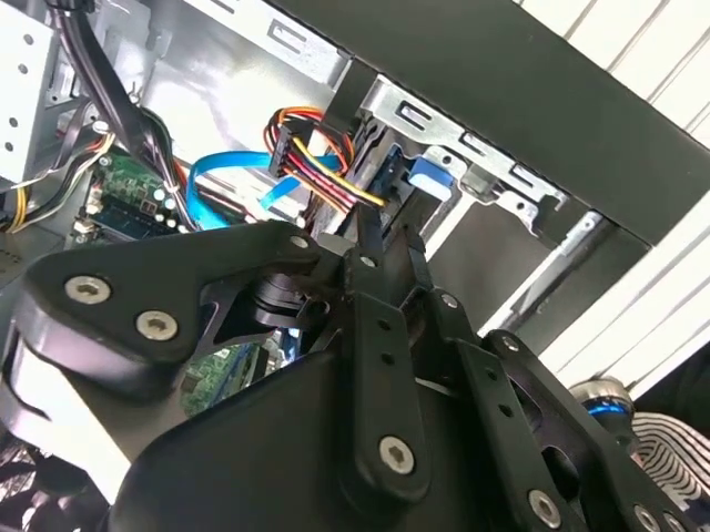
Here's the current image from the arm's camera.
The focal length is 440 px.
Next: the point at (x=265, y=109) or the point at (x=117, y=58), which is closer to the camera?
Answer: The point at (x=117, y=58) is closer to the camera.
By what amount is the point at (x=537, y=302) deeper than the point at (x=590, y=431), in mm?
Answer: It's 80 millimetres deeper.
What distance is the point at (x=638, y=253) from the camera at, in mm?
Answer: 164 millimetres from the camera.
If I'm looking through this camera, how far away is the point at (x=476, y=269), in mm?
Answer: Looks like 262 millimetres.
